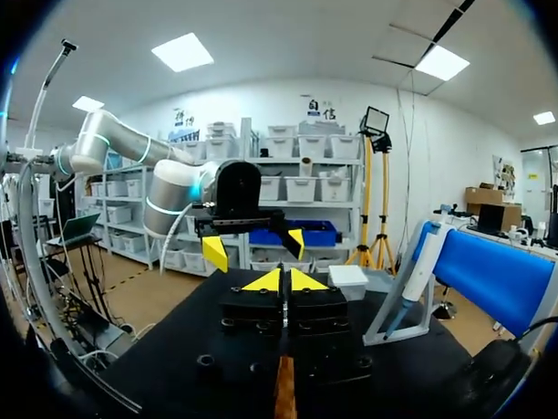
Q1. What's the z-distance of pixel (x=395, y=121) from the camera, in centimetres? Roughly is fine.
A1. 208 cm

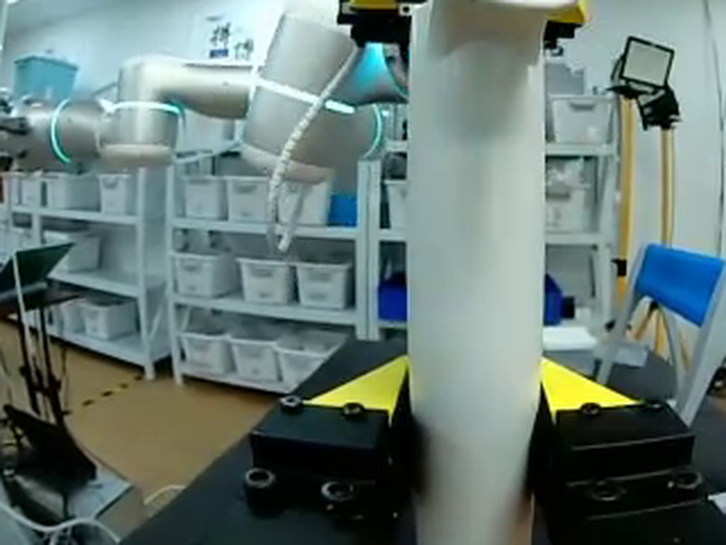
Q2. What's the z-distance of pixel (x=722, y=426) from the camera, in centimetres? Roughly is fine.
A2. 51 cm

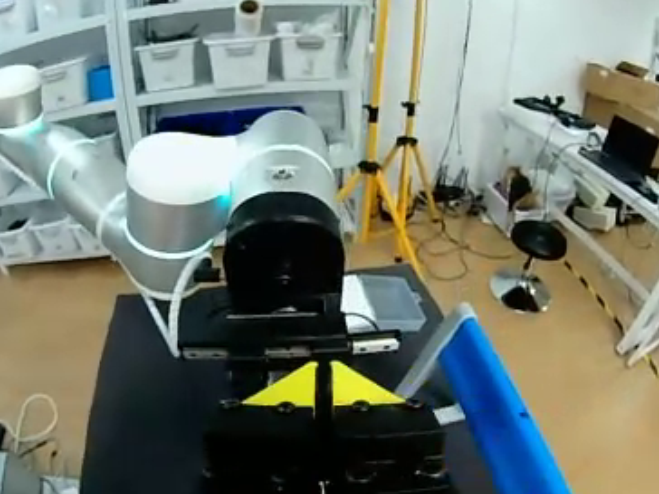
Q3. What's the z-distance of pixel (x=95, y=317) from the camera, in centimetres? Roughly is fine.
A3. 167 cm

